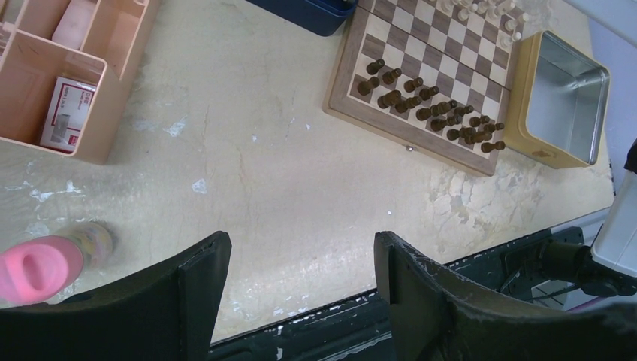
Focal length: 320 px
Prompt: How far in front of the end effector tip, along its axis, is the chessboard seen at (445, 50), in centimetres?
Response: 37.9 cm.

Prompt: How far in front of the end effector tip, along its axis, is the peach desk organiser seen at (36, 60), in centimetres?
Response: 17.7 cm.

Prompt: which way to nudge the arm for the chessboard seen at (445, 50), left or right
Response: Right.

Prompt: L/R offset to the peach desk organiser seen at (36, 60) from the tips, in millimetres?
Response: 234 mm to the left.

